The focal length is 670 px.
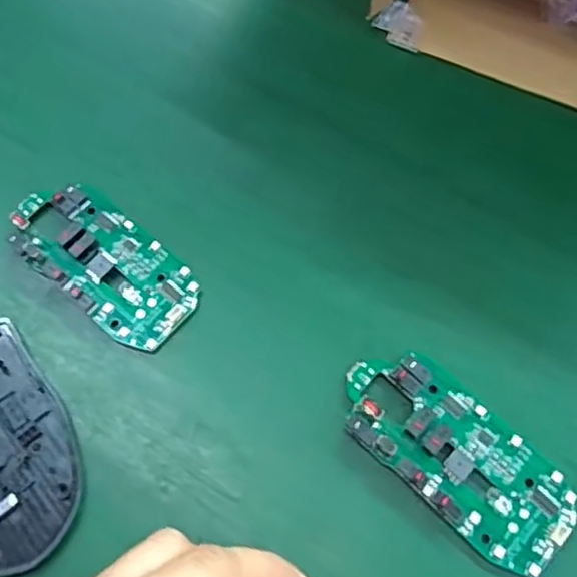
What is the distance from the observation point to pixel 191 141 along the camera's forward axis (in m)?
0.35

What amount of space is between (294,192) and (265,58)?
9.0 centimetres

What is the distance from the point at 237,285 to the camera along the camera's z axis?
306mm

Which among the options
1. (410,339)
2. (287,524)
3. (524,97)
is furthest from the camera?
(524,97)

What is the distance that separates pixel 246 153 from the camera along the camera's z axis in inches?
13.53

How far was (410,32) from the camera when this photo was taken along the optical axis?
1.148ft

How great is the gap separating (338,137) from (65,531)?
217mm

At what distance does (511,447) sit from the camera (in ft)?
0.89

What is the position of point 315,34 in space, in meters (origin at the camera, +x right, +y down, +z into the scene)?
(0.015, -0.142, 0.365)

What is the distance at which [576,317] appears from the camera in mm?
301

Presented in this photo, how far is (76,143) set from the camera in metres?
0.35

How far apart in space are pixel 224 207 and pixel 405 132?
0.329ft

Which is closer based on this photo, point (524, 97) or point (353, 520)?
point (353, 520)

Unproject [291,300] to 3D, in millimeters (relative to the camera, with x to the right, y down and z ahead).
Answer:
(1, 5, 303)

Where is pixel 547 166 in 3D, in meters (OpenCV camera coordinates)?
(0.127, -0.060, 0.328)

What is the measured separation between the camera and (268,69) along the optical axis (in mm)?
363

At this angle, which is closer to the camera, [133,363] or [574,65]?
[133,363]

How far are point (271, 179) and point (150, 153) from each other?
0.07m

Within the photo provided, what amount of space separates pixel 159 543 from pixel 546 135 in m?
0.26

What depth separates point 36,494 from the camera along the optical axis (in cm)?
27.0

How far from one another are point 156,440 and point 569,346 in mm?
181

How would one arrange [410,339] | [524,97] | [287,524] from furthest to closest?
[524,97], [410,339], [287,524]
